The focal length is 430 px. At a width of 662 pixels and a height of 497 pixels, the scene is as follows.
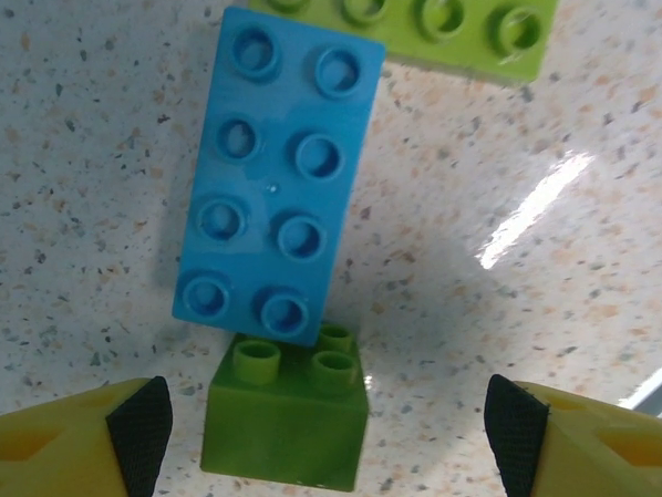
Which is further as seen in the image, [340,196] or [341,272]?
[341,272]

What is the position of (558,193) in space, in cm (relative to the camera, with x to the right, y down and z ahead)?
(5.6, -1.4, 10.6)

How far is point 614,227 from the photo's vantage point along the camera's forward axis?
0.356 feet

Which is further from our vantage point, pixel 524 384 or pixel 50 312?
pixel 50 312

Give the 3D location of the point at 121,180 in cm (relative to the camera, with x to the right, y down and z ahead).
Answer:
(-5.1, -1.6, 10.3)

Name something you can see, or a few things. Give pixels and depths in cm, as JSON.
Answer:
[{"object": "light blue studded plastic brick", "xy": [273, 178], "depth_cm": 8.5}]

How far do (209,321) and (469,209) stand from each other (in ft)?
0.219

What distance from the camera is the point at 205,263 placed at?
0.289 feet

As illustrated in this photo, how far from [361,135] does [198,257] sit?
0.134 ft

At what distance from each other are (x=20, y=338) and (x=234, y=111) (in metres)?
0.085

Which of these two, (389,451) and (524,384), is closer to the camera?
(524,384)

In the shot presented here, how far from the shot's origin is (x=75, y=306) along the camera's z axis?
0.109m

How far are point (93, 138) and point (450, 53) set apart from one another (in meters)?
0.084

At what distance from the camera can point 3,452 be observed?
65 millimetres

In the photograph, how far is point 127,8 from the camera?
9.5 centimetres

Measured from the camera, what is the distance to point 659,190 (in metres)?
0.107

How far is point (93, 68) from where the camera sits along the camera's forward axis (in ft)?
0.320

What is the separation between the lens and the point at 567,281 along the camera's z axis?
4.37 inches
